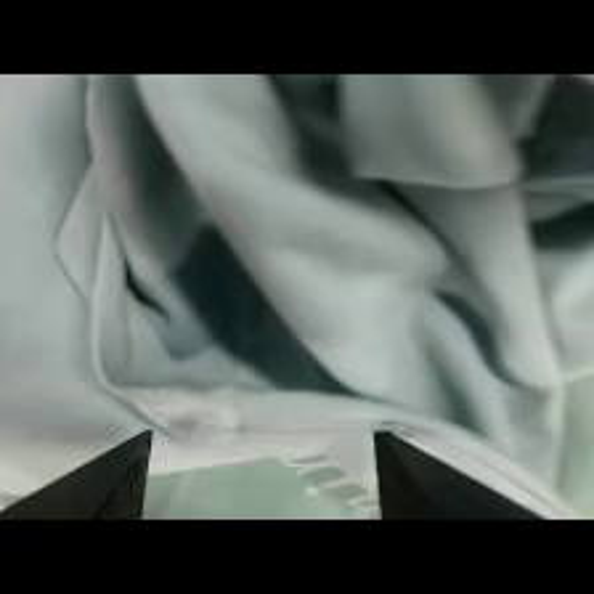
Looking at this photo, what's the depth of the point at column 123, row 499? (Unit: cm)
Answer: roughly 16.5 centimetres
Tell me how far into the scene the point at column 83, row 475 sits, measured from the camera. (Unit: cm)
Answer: roughly 15.4 centimetres
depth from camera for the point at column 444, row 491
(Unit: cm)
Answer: roughly 14.8 centimetres
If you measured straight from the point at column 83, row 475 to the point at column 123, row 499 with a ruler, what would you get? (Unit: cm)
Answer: roughly 1.7 centimetres
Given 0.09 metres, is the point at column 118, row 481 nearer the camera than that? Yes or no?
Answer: no
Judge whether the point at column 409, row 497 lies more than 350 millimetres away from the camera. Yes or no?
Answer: no
